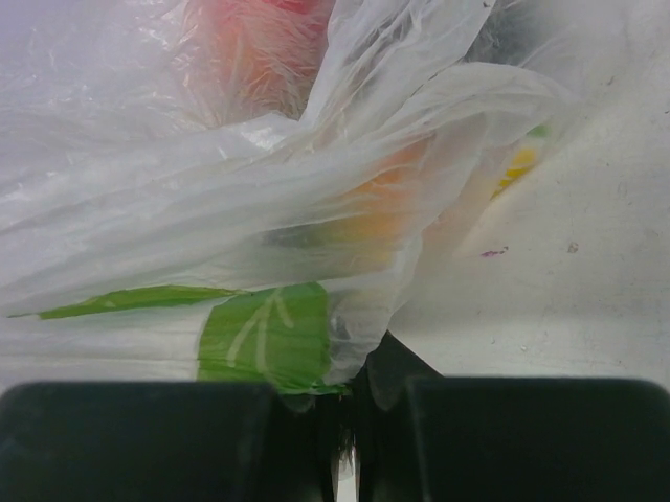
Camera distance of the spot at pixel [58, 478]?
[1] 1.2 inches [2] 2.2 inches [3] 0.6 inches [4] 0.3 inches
1

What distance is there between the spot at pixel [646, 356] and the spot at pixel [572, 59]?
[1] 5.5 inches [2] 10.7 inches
1

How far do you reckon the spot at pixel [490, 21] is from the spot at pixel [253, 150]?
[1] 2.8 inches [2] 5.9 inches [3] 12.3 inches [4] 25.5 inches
2

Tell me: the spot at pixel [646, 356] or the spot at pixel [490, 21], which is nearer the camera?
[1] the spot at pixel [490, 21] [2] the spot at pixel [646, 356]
2

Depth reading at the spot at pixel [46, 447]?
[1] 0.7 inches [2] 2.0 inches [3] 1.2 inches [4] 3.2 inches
3

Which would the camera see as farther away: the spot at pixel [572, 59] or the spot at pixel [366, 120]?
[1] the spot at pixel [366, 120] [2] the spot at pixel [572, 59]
2

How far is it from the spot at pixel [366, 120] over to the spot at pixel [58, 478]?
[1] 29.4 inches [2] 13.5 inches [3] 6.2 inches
3

